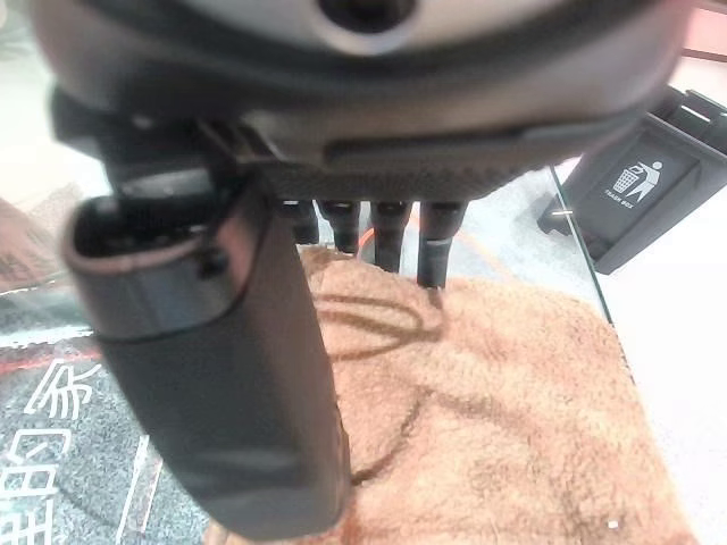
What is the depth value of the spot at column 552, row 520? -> 14.2 centimetres
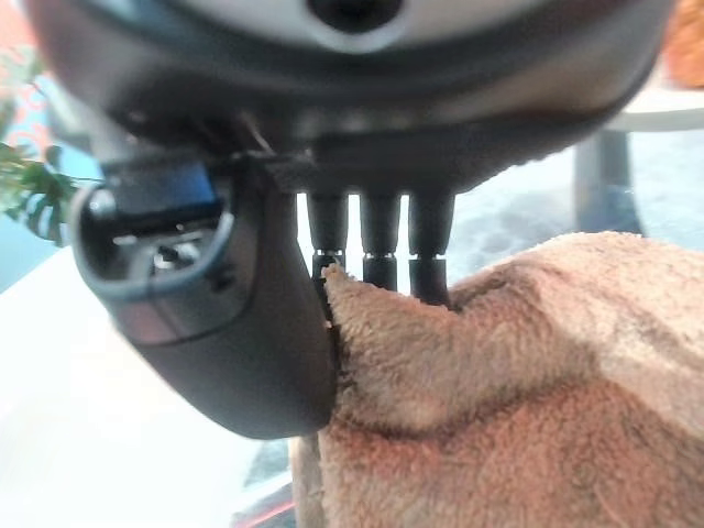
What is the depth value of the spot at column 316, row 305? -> 7.5 centimetres
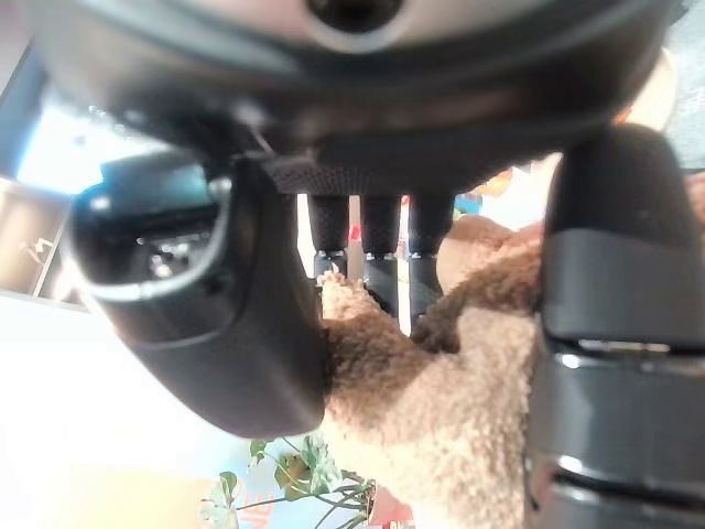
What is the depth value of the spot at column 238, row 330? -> 6.1 centimetres
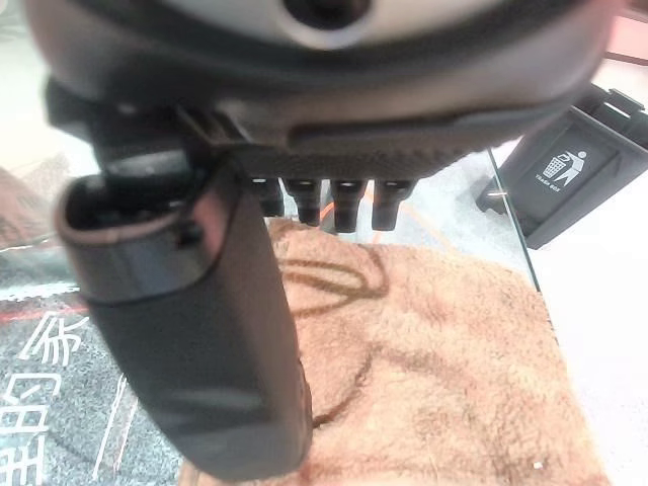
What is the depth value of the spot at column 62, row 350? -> 14.9 centimetres
